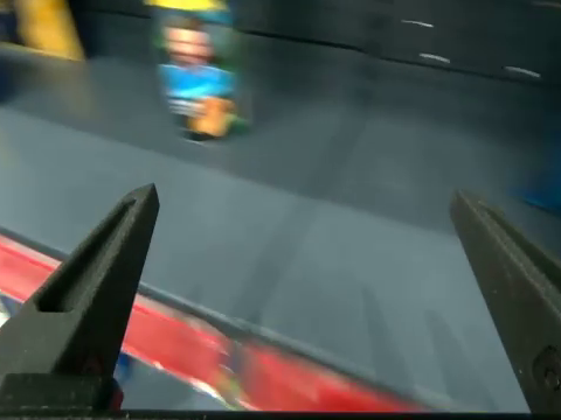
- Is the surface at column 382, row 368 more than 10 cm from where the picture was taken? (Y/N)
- Y
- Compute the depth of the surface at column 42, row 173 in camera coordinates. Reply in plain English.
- The surface at column 42, row 173 sits about 32.2 cm away.
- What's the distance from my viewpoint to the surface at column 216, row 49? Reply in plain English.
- 31.2 cm.
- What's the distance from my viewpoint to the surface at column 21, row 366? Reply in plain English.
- It's about 6.4 cm away.
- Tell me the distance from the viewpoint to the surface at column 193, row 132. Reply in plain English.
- 35.1 cm, roughly.
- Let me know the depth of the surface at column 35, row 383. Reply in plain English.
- It's 6.1 cm away.
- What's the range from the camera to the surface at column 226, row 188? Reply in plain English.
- The depth is 31.0 cm.
